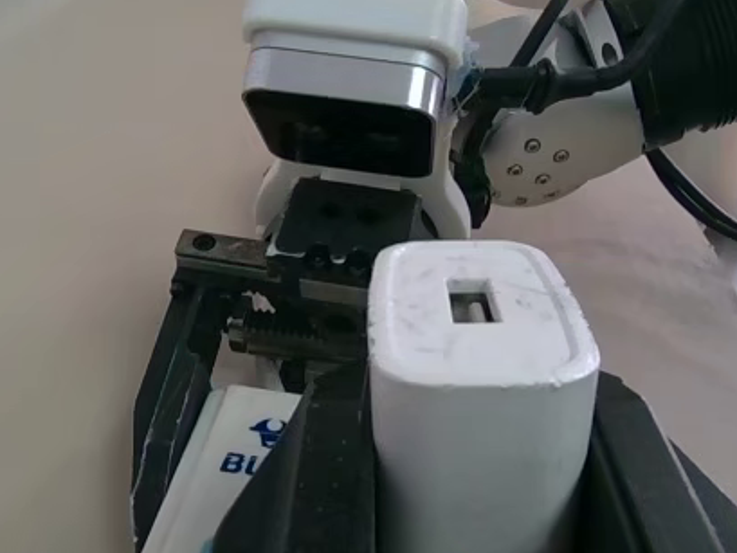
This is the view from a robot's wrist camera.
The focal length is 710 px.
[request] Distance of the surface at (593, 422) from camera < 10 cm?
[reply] yes
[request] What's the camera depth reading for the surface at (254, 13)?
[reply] 14.5 cm
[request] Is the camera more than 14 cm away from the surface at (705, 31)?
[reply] yes
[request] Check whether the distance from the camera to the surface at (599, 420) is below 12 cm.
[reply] yes
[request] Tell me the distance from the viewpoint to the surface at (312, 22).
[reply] 14.5 cm
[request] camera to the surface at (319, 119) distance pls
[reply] 16.1 cm
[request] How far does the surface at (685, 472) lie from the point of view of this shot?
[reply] 6.6 cm
